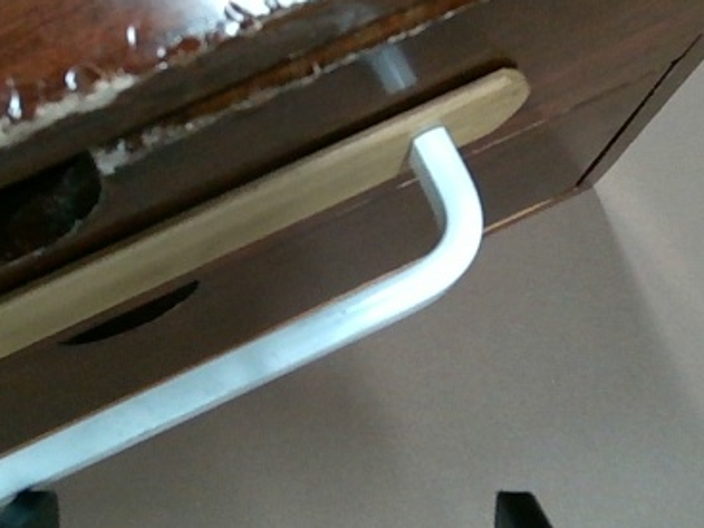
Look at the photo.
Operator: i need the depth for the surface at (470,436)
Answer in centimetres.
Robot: 29.1 centimetres
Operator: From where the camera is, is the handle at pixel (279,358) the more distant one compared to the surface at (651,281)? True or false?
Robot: False
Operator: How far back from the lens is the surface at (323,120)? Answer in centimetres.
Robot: 12.9 centimetres
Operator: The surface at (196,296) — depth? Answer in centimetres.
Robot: 20.2 centimetres
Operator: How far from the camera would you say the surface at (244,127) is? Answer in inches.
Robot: 4.7 inches
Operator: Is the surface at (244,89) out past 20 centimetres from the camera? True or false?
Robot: False
